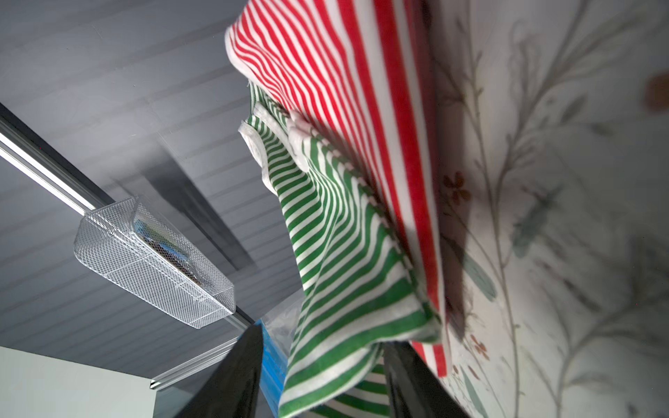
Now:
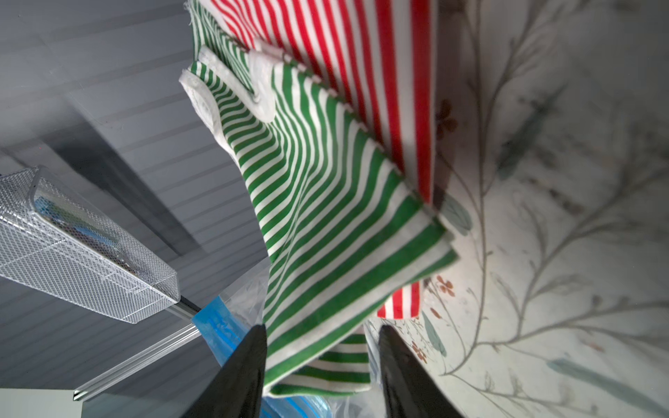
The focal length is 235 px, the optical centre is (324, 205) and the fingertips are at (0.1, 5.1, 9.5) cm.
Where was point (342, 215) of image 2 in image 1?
[353, 270]
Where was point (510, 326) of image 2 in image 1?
[548, 410]
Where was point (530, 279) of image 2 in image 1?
[561, 366]
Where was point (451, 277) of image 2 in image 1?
[483, 339]
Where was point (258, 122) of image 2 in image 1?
[298, 168]
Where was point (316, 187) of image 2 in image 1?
[340, 236]
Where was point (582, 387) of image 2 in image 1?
out of view
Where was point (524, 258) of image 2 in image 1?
[551, 341]
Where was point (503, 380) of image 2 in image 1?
out of view
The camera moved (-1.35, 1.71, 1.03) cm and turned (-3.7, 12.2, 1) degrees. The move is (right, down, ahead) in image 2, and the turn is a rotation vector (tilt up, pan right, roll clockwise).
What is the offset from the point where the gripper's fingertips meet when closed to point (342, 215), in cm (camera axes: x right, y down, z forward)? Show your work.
Same point in image 1: (353, 270)
Lens distortion: small
Corrected for the turn = (353, 270) rotated by (3.7, -12.2, -1) degrees = (304, 254)
Parallax in y = 254 - 215 = 39 px
Pixels from centre = 254 - 205 = 49 px
Depth = (focal length × move down - pixels from centre × move ahead) / parallax = (235 × 1.71 - 49 × 1.03) / 39 = (401.85 - 50.47) / 39 = 351.38 / 39 = 9.0 cm
Right of the camera = (x - centre x) × depth / focal length = (342 - 324) × 9.0 / 235 = 0.7 cm
Down from the camera = (y - centre y) × depth / focal length = (215 - 205) × 9.0 / 235 = 0.4 cm
From the fingertips = (right, down, depth) - fingertips = (0.7, 0.4, 9.0) - (0.1, 5.1, 9.5) = (0.6, -4.7, -0.5) cm
Between the fingers? no
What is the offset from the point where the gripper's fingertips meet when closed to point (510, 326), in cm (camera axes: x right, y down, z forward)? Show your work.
Same point in image 1: (548, 410)
Lens distortion: small
Corrected for the turn = (548, 410) rotated by (3.7, -12.2, -1) degrees = (463, 355)
Parallax in x = 463 - 510 = -47 px
Pixels from centre = 463 - 324 = 139 px
Depth = (focal length × move right - pixels from centre × move ahead) / parallax = (235 × (-1.35) - 139 × 1.03) / (-47) = (-317.25 - 143.17) / (-47) = -460.42 / (-47) = 9.8 cm
Right of the camera ≈ 7.8 cm
Down from the camera ≈ 4.7 cm
From the fingertips = (right, down, depth) - fingertips = (7.8, 4.7, 9.8) - (0.1, 5.1, 9.5) = (7.7, -0.4, 0.3) cm
Between the fingers? no
